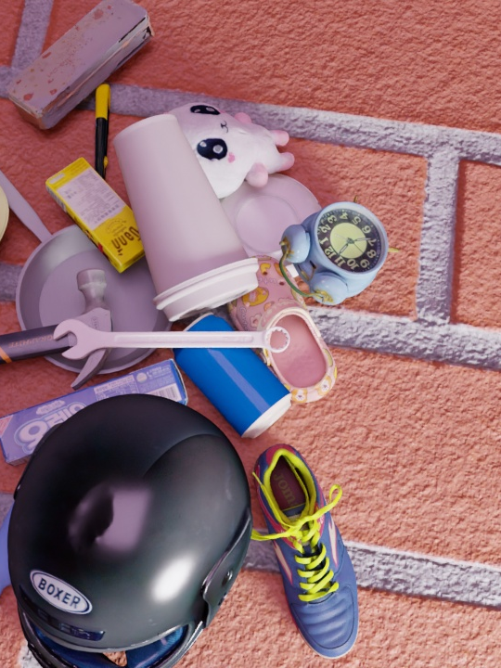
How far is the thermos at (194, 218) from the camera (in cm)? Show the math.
Edge pixels: (150, 116), (215, 307)
Actual span parallel to the image plane ≈ 23.7 cm
Span in the image = √((215 − 150)² + (307 − 116)²) = 202 px
Focal length ≈ 850 px
Distance from the camera = focal length × actual span / span in the image = 850 × 23.7 / 202 = 99.7 cm
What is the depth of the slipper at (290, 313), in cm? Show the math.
Edge pixels: (255, 259), (335, 380)
Actual span parallel to the image plane ≈ 17.6 cm
Span in the image = √((335 − 255)² + (380 − 259)²) = 145 px
Distance from the camera = focal length × actual span / span in the image = 850 × 17.6 / 145 = 103.2 cm
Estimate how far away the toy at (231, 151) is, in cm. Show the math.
Edge pixels: (169, 111), (293, 163)
Actual span parallel to the image plane ≈ 17.3 cm
Span in the image = √((293 − 169)² + (163 − 111)²) = 134 px
Distance from the camera = focal length × actual span / span in the image = 850 × 17.3 / 134 = 109.7 cm
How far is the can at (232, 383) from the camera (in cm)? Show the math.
Edge pixels: (187, 326), (274, 423)
Actual span parallel to the image plane ≈ 15.6 cm
Span in the image = √((274 − 187)² + (423 − 326)²) = 130 px
Distance from the camera = focal length × actual span / span in the image = 850 × 15.6 / 130 = 102.0 cm
